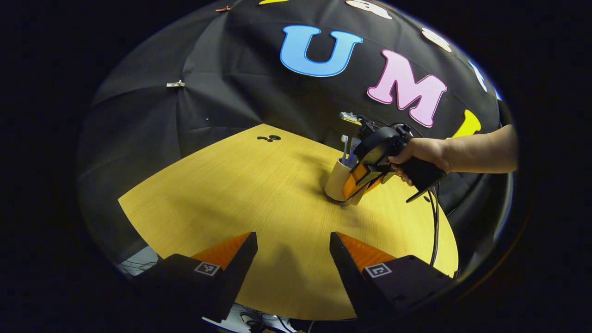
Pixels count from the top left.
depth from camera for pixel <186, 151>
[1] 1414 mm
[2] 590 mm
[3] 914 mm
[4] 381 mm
2
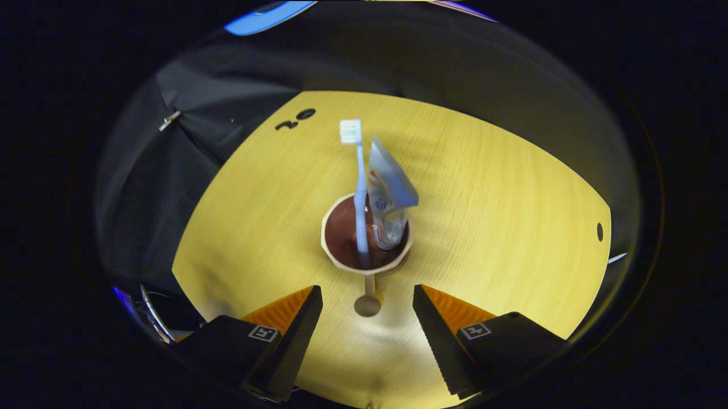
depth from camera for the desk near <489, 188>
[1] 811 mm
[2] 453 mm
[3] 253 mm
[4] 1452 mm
3
